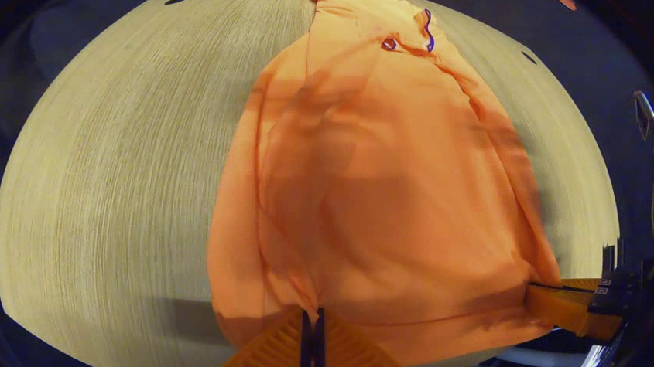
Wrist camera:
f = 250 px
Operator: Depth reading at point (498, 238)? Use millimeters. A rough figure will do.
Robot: 172 millimeters.
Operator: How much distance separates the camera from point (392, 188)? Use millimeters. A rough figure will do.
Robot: 168 millimeters.
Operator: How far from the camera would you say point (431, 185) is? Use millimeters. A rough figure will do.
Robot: 175 millimeters.
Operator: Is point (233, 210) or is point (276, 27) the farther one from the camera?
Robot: Point (276, 27).
